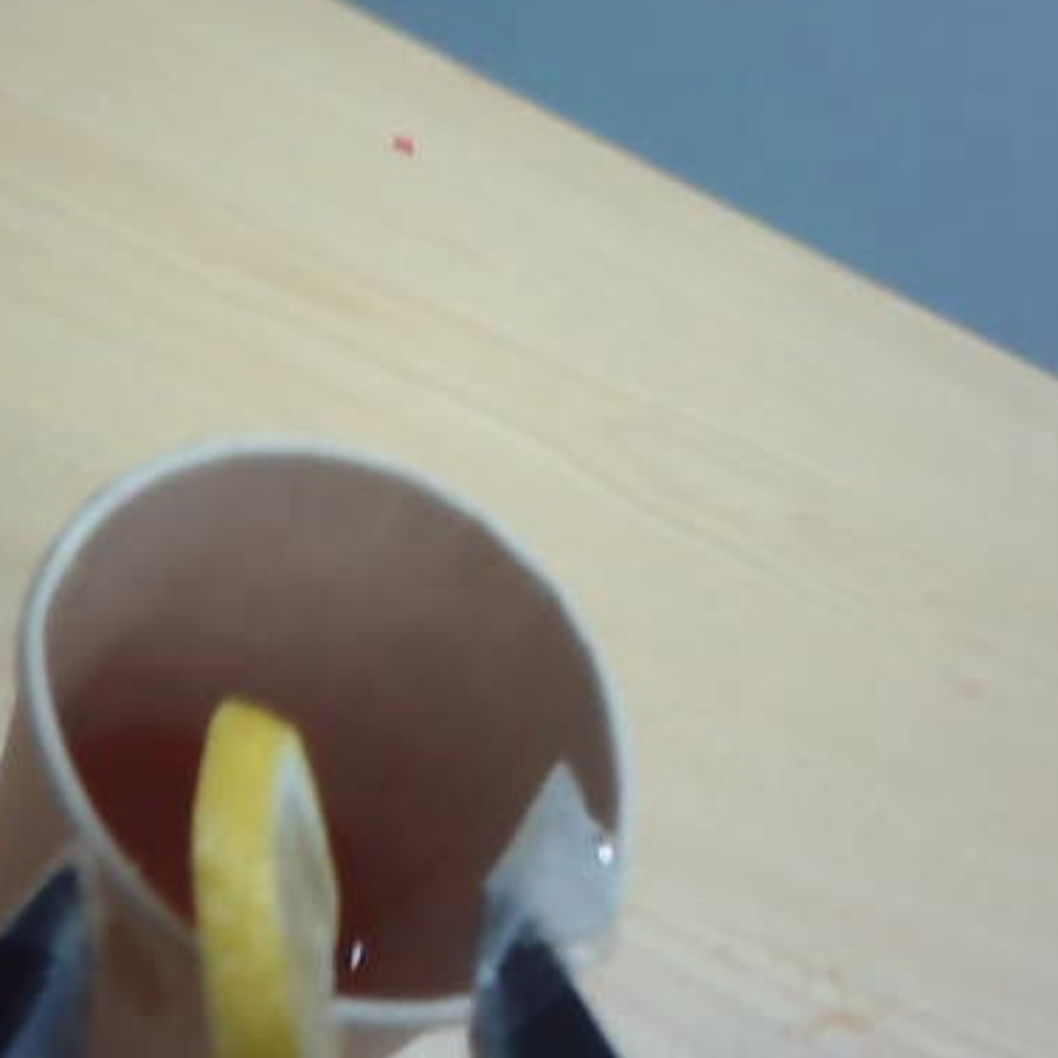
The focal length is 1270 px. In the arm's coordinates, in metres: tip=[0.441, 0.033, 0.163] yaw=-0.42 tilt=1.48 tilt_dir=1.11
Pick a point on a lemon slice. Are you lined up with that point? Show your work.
Lemon slice: at (263, 887)
Where the gripper would land if lowered vertically: (271, 934)
Error right in the image ≈ -0.001 m
Error up in the image ≈ 0.003 m
Image right, in the arm's axes = (cos(yaw), sin(yaw)) = (cos(-0.42), sin(-0.42)) = (0.913, -0.408)
Image up, in the arm's axes = (-sin(yaw), cos(yaw)) = (0.408, 0.913)
Move = error right × image right + error up × image up = -0.001 × (0.913, -0.408) + 0.003 × (0.408, 0.913) = (0.000, 0.003) m
Goal = tip + move = (0.441, 0.033) + (0.000, 0.003) = (0.441, 0.036) m
Length of the move = √(0.000² + 0.003²) = 0.003 m
Lined up (within 0.02 m)? 0.003 < 0.02, so yes
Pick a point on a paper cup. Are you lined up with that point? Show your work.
Paper cup: at (327, 693)
Where the gripper would land if lowered vertically: (271, 934)
Error right in the image ≈ 0.022 m
Error up in the image ≈ 0.076 m
Image right, in the arm's axes = (cos(yaw), sin(yaw)) = (cos(-0.42), sin(-0.42)) = (0.913, -0.408)
Image up, in the arm's axes = (-sin(yaw), cos(yaw)) = (0.408, 0.913)
Move = error right × image right + error up × image up = 0.022 × (0.913, -0.408) + 0.076 × (0.408, 0.913) = (0.051, 0.060) m
Goal = tip + move = (0.441, 0.033) + (0.051, 0.060) = (0.492, 0.093) m
Length of the move = √(0.051² + 0.060²) = 0.079 m
Lined up (within 0.02 m)? 0.079 ≥ 0.02, so no
